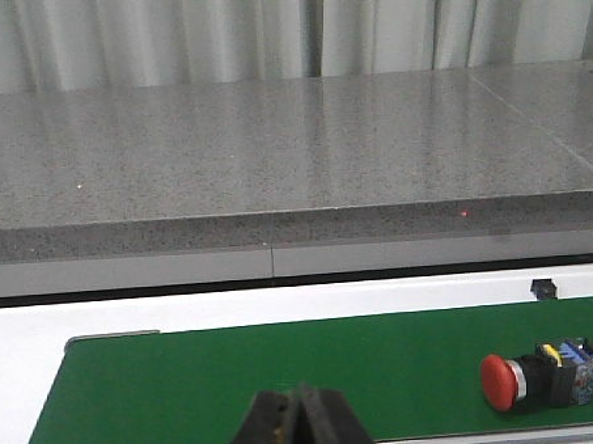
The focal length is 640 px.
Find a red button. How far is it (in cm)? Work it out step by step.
Location: (498, 376)
Edge pixels: (499, 356), (499, 410)
Span in pixels = 410 − 356 = 54 px
True span ≈ 3.6 cm
Distance = focal length × true span / span in pixels = 640 × 3.6 / 54 = 42.7 cm
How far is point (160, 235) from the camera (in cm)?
69.7
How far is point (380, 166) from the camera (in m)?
0.787
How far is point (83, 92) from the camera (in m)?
1.216
